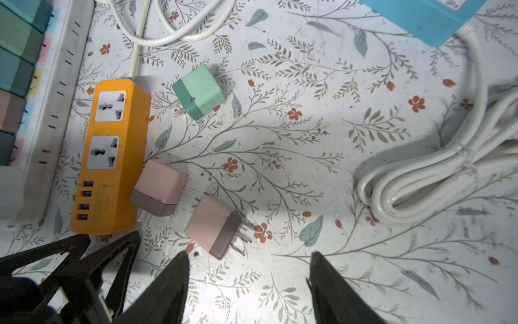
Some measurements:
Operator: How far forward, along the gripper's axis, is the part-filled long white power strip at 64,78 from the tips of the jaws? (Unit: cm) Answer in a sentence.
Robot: Only counting the approach direction, the part-filled long white power strip at 64,78 is forward of the fingertip plane by 19.3 centimetres.
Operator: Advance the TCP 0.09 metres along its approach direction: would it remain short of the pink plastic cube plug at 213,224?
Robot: No.
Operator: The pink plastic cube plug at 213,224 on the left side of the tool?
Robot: Yes.
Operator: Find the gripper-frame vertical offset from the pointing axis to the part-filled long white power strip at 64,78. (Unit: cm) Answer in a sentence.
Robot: The gripper's vertical error to the part-filled long white power strip at 64,78, expressed in its own frame, is 7.0 centimetres up.
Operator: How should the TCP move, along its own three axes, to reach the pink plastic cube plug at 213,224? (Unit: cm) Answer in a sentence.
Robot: Measured from the fingertips in gripper coordinates, the pink plastic cube plug at 213,224 lies 3.7 centimetres left, 4.1 centimetres down and 6.6 centimetres forward.
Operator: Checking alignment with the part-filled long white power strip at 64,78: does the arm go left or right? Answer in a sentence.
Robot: The side of the gripper that the part-filled long white power strip at 64,78 is on is the left.
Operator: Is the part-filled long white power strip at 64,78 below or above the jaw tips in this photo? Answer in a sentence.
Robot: The part-filled long white power strip at 64,78 appears above the jaw tips in the photo.
